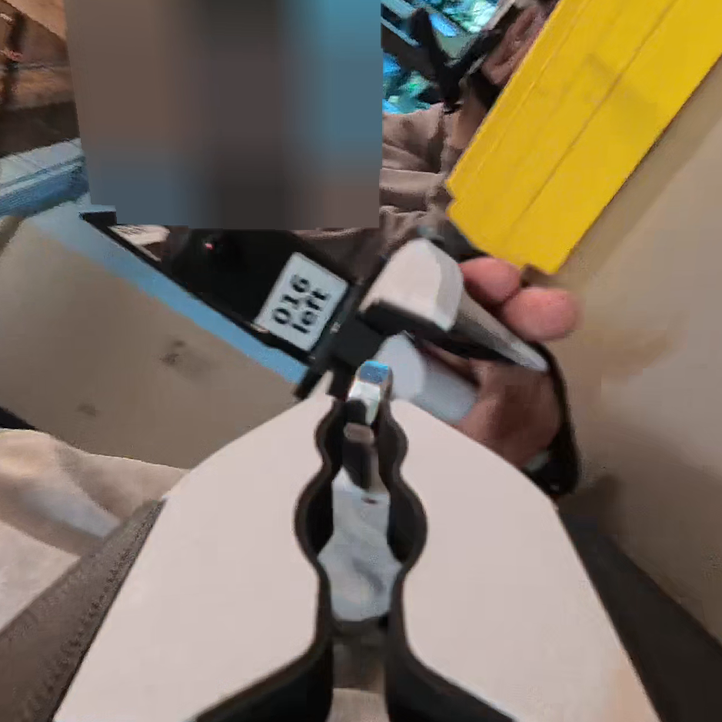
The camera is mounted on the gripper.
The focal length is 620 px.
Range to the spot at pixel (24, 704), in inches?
I'd estimate 2.4 in.
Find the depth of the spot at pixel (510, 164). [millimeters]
Estimated at 485 mm.
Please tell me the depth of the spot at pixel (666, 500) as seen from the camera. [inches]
I'd estimate 8.9 in.
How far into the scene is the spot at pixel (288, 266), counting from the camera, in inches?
I'd estimate 11.3 in.
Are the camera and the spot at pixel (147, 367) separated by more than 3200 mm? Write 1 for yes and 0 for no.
1
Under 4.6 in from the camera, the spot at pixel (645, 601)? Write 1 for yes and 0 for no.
1
